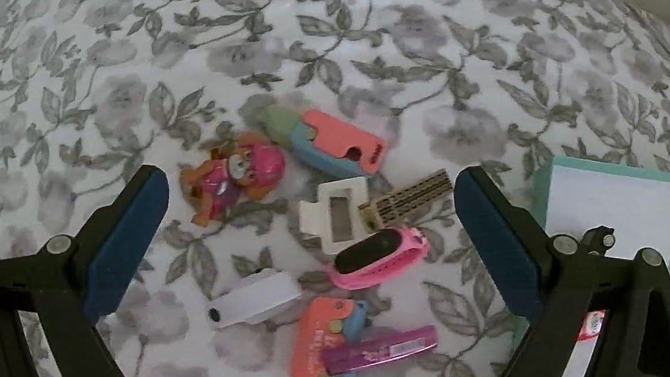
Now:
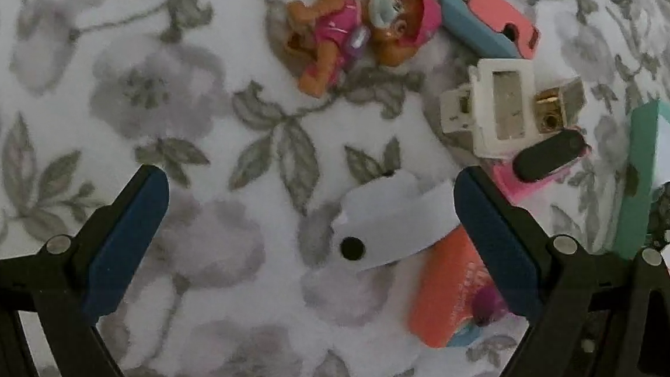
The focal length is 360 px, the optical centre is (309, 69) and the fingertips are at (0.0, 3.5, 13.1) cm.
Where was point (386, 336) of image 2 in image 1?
out of view
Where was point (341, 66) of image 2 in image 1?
[218, 206]
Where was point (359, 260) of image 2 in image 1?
[219, 322]
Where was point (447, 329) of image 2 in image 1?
[309, 376]
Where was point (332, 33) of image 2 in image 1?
[208, 187]
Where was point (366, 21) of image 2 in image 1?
[229, 175]
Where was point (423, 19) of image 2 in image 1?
[264, 167]
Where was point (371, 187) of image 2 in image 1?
[246, 279]
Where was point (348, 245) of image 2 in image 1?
[212, 313]
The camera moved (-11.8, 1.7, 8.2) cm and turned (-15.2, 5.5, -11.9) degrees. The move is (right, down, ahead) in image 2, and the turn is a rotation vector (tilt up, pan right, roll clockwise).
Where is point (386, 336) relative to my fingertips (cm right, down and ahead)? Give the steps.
Match in image 1: out of view, so can't triangulate
Depth ≈ 13.9 cm
Right of the camera ≈ 3.8 cm
Down from the camera ≈ 13.3 cm
Offset = (right, down, depth) - fingertips = (3.8, 13.3, 13.9) - (0.0, 3.5, 13.1) = (3.8, 9.8, 0.8) cm
Would closing now pinch that exact spot? no
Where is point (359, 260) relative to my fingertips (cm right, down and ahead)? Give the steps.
Match in image 1: (219, 322)
Lens distortion: too large to triangulate
Depth ≈ 12.0 cm
Right of the camera ≈ 1.9 cm
Down from the camera ≈ 7.1 cm
Offset = (right, down, depth) - fingertips = (1.9, 7.1, 12.0) - (0.0, 3.5, 13.1) = (1.9, 3.6, -1.1) cm
Would closing now pinch that exact spot? no
